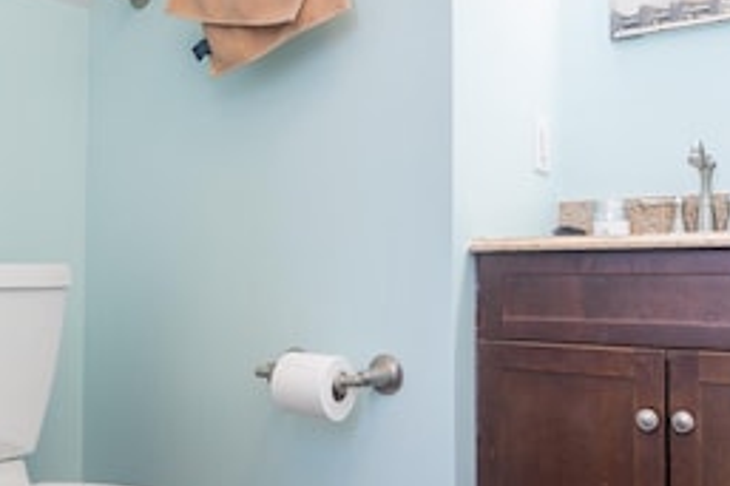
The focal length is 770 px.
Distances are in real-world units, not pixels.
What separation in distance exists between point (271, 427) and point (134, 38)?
969mm

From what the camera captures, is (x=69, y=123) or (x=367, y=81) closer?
(x=367, y=81)

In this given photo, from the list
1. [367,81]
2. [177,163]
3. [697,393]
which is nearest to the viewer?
[697,393]

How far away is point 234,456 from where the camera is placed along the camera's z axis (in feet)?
5.23

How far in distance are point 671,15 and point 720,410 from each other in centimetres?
92

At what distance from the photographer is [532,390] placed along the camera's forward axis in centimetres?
133

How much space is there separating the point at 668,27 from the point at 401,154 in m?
0.73

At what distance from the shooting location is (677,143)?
5.51 feet

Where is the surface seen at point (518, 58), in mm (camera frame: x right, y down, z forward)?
(317, -382, 1611)

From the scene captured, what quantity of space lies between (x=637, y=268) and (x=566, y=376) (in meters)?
0.21

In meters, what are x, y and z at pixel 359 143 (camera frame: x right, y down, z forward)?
(-0.01, -0.19, 1.45)

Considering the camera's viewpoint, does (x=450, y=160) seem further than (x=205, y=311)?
No

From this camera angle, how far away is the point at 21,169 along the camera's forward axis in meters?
1.76

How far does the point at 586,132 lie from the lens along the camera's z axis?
5.81 feet

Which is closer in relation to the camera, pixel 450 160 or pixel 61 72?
pixel 450 160

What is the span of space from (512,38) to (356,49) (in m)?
0.34

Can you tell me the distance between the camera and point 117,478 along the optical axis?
70.4 inches

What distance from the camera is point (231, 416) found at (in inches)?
62.9

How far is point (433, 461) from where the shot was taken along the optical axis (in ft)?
4.39

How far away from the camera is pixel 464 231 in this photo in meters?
1.38

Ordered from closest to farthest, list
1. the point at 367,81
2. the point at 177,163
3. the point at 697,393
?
the point at 697,393 < the point at 367,81 < the point at 177,163

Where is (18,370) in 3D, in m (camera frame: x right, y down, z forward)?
(-0.63, 0.23, 1.40)

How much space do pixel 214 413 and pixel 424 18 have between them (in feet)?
2.96
